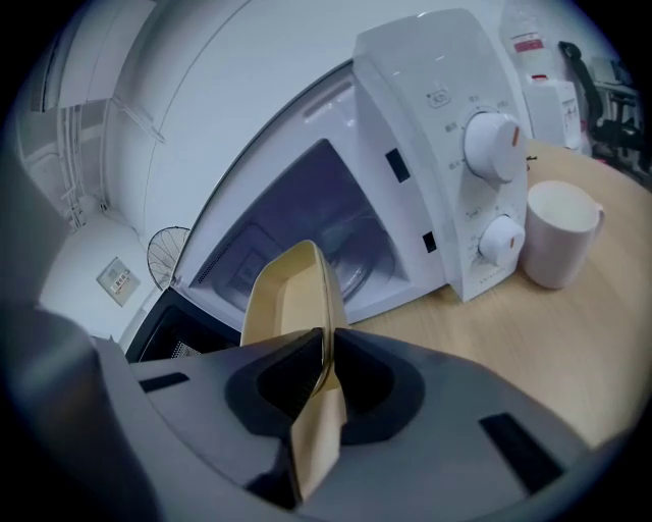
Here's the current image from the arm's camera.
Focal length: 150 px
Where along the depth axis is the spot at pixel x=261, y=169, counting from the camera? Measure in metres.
Around 0.103 m.

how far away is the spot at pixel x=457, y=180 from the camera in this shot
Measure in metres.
Around 0.072 m.

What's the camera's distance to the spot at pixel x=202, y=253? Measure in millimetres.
Around 156 mm.

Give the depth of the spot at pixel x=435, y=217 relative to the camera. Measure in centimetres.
Around 11.3 cm.

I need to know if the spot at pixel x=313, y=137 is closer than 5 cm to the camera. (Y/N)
N.

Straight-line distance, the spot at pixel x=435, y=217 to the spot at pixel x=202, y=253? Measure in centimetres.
Around 24.6 cm.

